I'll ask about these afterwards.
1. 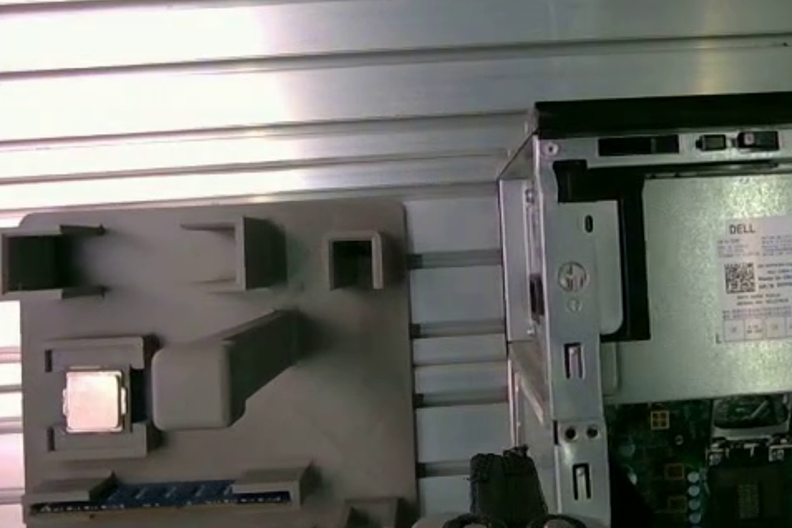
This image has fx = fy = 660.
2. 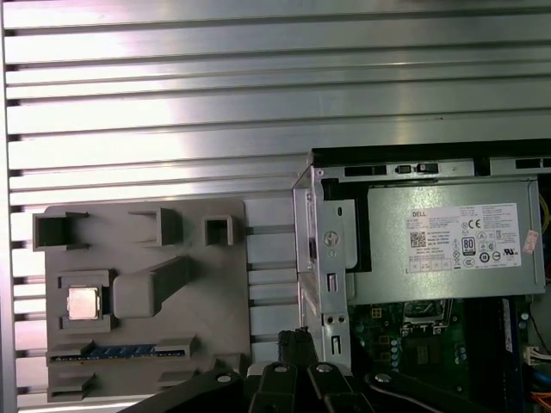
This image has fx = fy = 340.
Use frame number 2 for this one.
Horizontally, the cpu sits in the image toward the left.
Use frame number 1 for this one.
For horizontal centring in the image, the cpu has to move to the right.
